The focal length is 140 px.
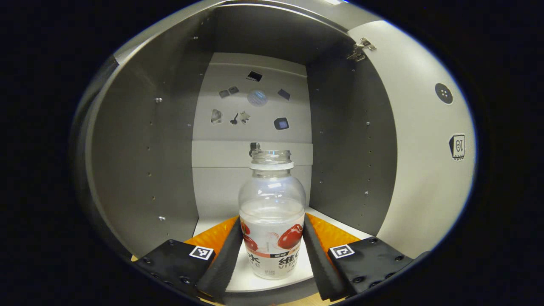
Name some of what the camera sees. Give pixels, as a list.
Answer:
- white shelf (244, 280)
- clear bottle (272, 212)

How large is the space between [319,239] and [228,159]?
285 mm

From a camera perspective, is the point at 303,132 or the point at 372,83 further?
the point at 303,132

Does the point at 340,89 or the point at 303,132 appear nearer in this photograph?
the point at 340,89

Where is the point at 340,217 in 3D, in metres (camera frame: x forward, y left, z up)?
(0.284, -0.178, -0.182)

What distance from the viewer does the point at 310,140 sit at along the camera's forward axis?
0.41 metres

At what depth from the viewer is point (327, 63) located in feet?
1.05

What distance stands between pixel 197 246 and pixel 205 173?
0.26 m

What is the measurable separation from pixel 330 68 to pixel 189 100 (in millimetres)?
408

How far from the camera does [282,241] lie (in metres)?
0.10

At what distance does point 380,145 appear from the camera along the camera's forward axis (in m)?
0.20

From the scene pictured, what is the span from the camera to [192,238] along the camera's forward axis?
8.1 cm

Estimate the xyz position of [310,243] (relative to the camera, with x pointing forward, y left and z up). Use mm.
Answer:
(85, -32, -81)

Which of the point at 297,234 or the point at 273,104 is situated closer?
the point at 297,234

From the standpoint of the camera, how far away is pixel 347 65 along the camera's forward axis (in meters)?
0.24

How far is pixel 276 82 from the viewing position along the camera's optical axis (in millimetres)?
393

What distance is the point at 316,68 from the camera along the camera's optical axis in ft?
1.23

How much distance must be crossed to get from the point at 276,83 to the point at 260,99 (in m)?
0.10
